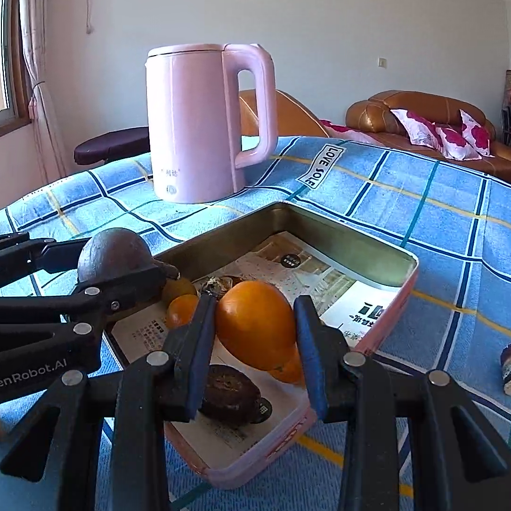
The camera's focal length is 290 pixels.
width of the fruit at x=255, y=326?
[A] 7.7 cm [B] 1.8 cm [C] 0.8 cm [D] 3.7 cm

D

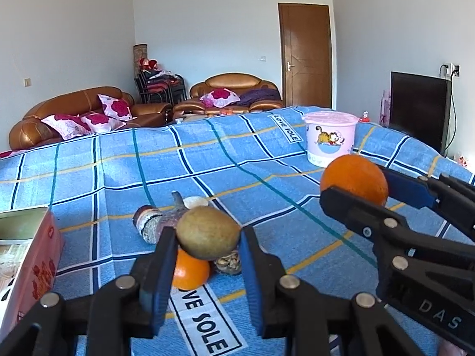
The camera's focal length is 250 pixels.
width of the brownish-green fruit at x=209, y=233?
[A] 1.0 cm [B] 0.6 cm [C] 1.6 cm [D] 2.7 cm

D

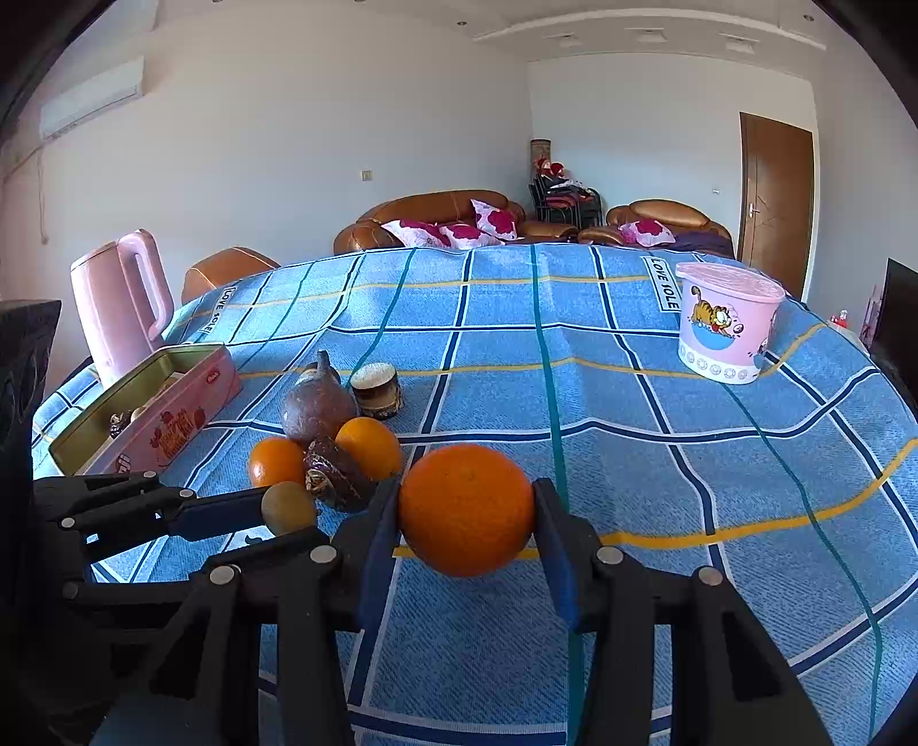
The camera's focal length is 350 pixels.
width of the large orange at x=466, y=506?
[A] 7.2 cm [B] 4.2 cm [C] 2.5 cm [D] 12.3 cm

B

